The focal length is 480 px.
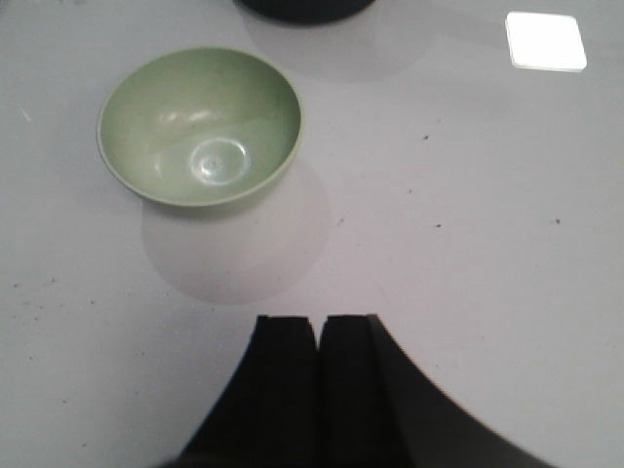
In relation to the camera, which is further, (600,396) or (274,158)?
(274,158)

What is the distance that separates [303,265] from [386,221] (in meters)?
0.070

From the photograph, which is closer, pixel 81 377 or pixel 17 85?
pixel 81 377

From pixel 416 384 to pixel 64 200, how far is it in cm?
33.9

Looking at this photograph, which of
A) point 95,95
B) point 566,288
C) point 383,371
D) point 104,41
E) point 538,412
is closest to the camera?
point 383,371

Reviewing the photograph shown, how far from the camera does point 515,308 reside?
0.325 metres

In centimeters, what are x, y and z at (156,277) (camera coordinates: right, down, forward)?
(-10.4, 3.7, 33.0)

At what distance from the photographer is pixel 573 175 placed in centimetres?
37.7

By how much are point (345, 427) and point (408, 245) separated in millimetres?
275

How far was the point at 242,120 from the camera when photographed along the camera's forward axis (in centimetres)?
39.1

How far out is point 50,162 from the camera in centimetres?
37.0

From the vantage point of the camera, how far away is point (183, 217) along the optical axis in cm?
35.2

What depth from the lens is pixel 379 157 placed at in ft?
1.247

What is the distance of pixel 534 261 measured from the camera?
34.2 centimetres

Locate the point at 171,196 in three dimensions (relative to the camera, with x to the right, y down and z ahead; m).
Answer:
(-0.103, -0.020, 0.360)

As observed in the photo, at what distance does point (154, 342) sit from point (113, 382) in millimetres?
32

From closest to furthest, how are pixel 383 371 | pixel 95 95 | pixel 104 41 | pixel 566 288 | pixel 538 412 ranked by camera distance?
pixel 383 371 → pixel 538 412 → pixel 566 288 → pixel 95 95 → pixel 104 41

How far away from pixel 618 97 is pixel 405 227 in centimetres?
23.3

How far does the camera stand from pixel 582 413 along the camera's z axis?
0.969 feet

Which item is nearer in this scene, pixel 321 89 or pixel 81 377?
pixel 81 377

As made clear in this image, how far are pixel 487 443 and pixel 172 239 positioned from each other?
30.1cm

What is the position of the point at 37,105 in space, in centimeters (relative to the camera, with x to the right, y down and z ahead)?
(-22.1, -9.5, 39.5)

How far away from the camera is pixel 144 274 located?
1.084ft
